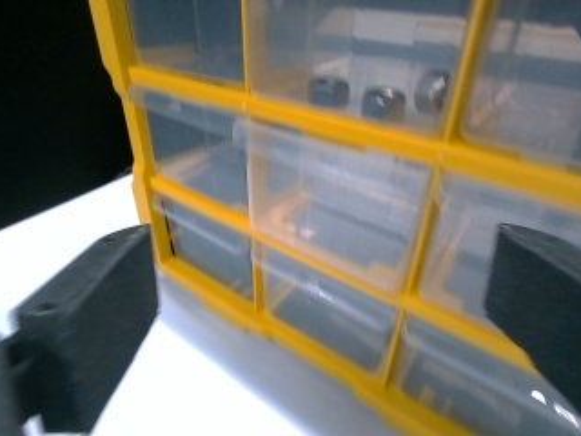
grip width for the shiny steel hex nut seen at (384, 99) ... 20 mm.
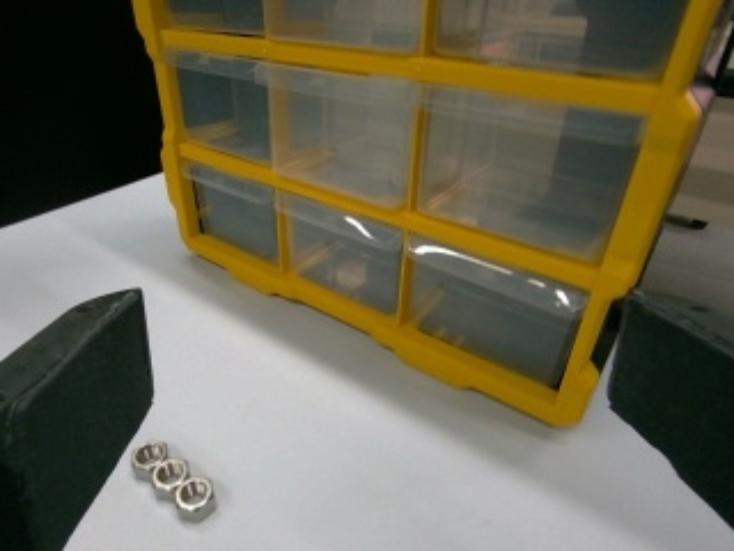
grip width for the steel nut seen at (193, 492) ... 22 mm.
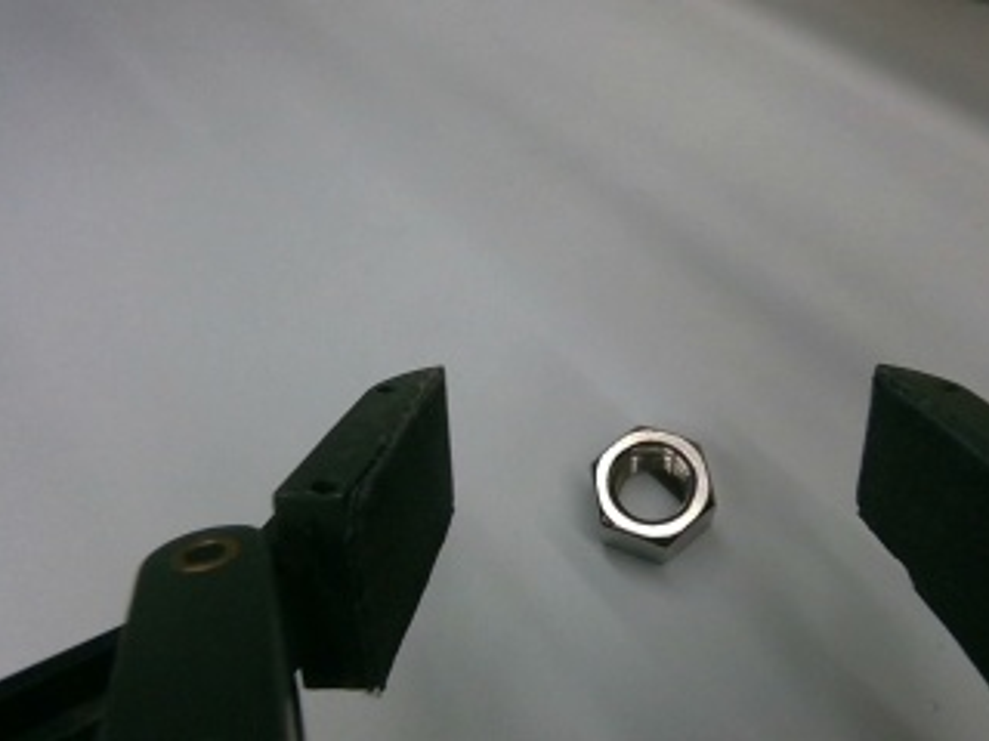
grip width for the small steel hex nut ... 21 mm.
